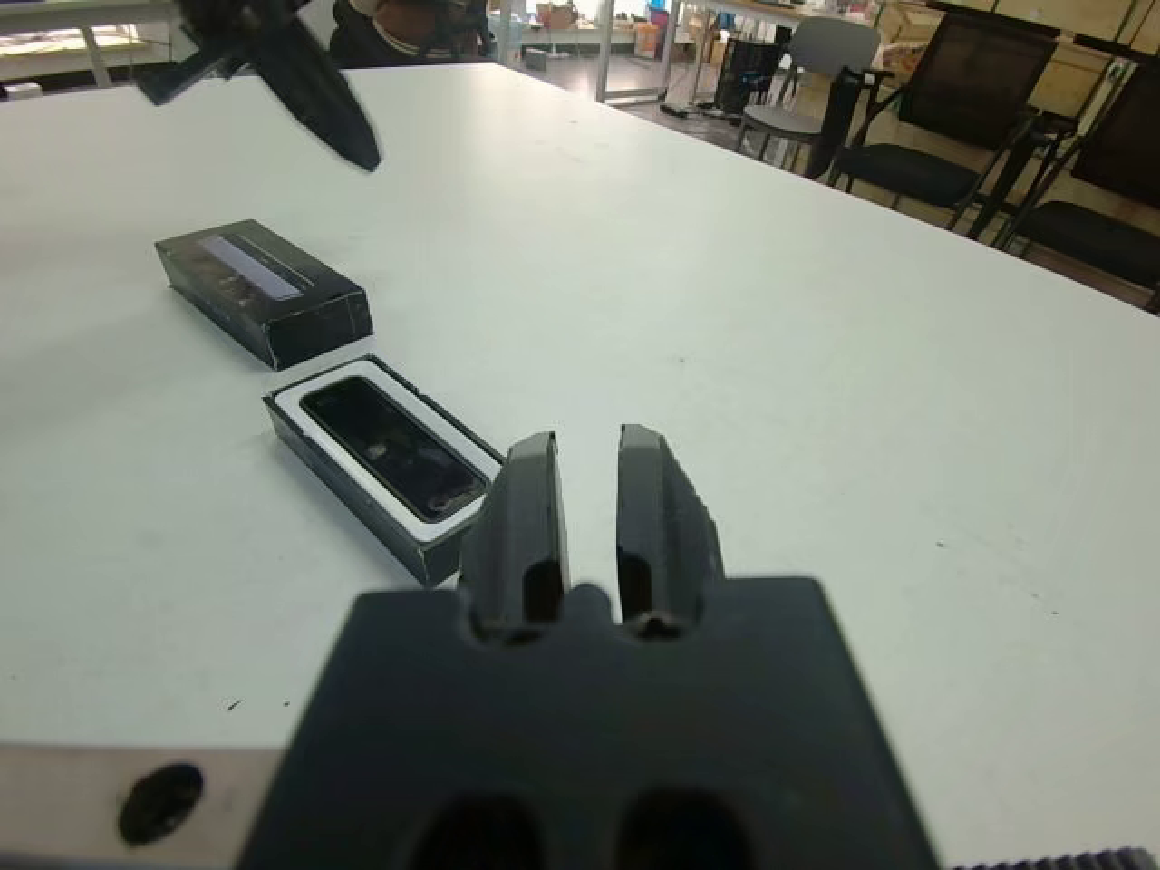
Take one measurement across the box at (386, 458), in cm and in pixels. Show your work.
Real span ≈ 5.1 cm
Edge pixels: (343, 500), (439, 407)
Apparent span = sqrt((439 - 343)^2 + (500 - 407)^2) = 134 px
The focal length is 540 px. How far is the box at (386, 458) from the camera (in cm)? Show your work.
Distance = focal length * real span / apparent span = 540 * 5.1 / 134 = 20.6 cm
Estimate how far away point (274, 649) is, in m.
0.166
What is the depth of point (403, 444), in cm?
20.6
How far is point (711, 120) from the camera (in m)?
3.182
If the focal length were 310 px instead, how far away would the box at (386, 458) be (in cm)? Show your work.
Distance = focal length * real span / apparent span = 310 * 5.1 / 134 = 11.8 cm
